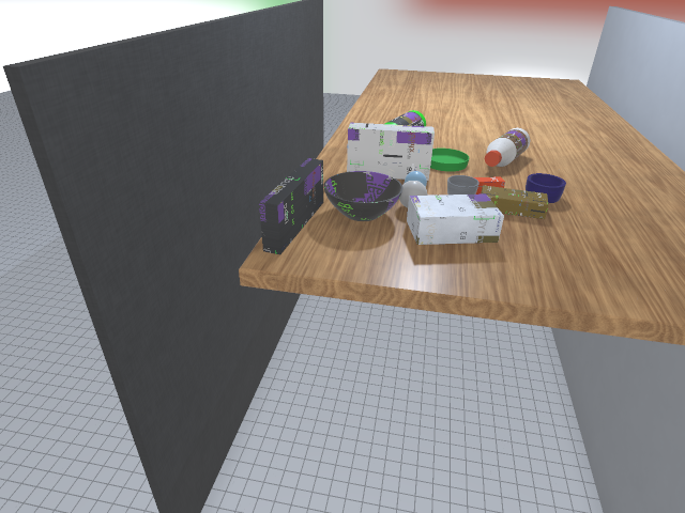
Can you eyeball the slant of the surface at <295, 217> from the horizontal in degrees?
90 degrees
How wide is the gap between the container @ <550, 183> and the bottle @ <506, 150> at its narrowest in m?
0.083m
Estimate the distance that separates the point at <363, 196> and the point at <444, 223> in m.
0.178m
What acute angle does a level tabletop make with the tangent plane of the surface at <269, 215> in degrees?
90 degrees
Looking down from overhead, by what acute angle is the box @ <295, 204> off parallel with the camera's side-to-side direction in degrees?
72 degrees
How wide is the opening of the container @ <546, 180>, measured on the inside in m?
0.054m
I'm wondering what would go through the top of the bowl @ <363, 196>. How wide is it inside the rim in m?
0.121m
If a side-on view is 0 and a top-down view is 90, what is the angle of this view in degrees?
32 degrees
